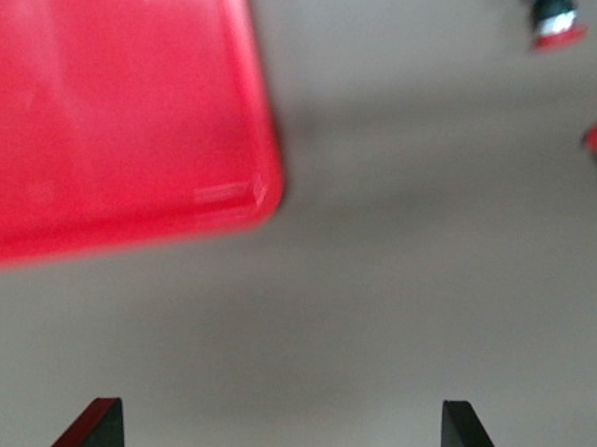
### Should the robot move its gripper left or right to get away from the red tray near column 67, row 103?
right

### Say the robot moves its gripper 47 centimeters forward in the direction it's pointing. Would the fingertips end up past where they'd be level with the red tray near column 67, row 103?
yes

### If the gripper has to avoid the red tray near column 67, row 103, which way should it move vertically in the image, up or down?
down

